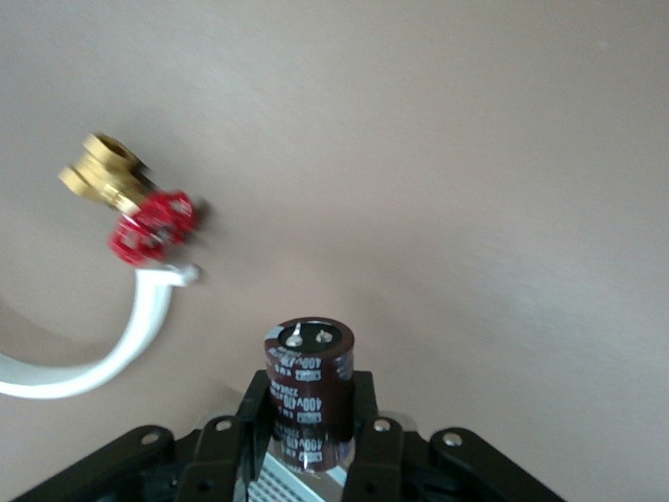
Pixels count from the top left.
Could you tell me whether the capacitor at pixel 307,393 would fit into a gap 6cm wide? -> Yep.
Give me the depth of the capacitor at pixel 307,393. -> 0.129m.
